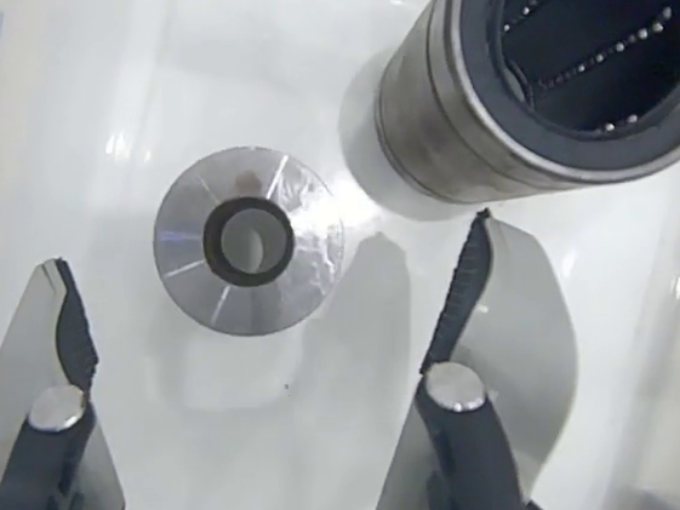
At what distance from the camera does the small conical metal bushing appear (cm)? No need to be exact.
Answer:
12
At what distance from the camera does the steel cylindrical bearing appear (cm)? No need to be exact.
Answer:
12
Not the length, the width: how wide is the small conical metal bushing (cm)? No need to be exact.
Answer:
4
